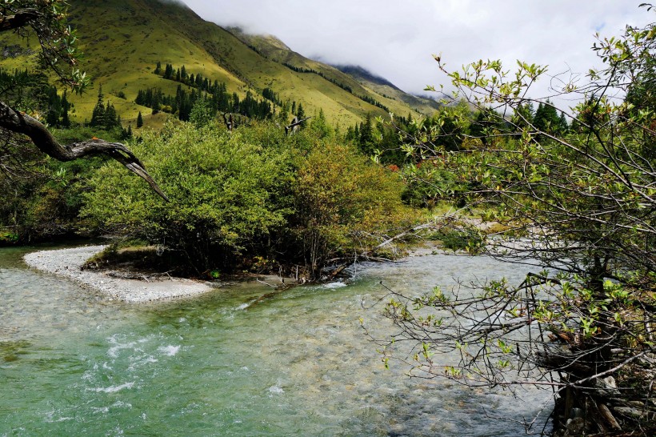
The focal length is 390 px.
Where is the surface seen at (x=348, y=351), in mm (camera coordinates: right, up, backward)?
(656, -4285, -12539)

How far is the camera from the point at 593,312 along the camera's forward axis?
11.7 ft

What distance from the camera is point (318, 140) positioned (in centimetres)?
2877

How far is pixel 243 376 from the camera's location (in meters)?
10.7

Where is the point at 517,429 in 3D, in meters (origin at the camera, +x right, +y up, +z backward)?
(3.96, -4.42, -8.16)

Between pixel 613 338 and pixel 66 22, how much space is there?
25.7 feet

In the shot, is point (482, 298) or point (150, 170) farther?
point (150, 170)

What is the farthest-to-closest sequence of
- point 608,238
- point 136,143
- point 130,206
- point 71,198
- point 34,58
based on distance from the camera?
point 71,198
point 136,143
point 130,206
point 34,58
point 608,238

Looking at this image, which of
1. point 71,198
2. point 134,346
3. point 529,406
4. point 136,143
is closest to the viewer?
point 529,406

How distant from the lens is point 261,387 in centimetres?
1005

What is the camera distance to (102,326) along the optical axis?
14523mm

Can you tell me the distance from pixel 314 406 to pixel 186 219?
1599cm

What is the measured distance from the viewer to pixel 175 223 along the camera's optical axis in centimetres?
2327

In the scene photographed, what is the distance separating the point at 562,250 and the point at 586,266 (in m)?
1.33

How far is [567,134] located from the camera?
495cm

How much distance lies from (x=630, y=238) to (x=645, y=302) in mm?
721

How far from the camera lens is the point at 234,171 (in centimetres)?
2431

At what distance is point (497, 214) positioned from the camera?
4.87m

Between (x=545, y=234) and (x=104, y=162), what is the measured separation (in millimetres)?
53554

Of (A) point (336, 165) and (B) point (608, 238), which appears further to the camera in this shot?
(A) point (336, 165)

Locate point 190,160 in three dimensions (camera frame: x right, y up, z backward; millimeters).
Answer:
(-8320, 3497, -23500)

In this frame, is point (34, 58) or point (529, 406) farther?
point (529, 406)

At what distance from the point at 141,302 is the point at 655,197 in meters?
19.2
